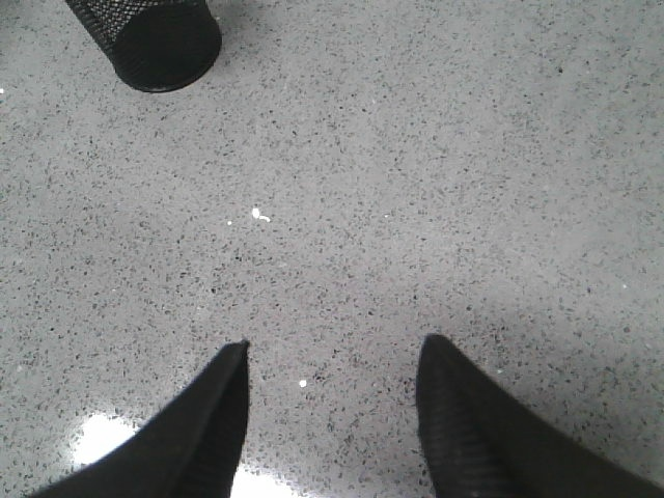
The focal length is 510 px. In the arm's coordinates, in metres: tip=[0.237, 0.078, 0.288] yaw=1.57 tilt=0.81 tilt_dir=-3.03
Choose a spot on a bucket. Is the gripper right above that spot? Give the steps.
Bucket: at (157, 40)
Where the gripper would land: (379, 433)
Error right in the image ≈ -0.124 m
Error up in the image ≈ 0.240 m
Image right, in the arm's axes = (cos(yaw), sin(yaw)) = (cos(1.57), sin(1.57)) = (0.001, 1.000)
Image up, in the arm's axes = (-sin(yaw), cos(yaw)) = (-1.000, 0.001)
Move = error right × image right + error up × image up = -0.124 × (0.001, 1.000) + 0.240 × (-1.000, 0.001) = (-0.240, -0.124) m
Target = tip + move = (0.237, 0.078) + (-0.240, -0.124) = (-0.003, -0.046) m
Length of the move = √((-0.240)² + (-0.124)²) = 0.270 m
Lined up (within 0.02 m)? 0.270 ≥ 0.02, so no
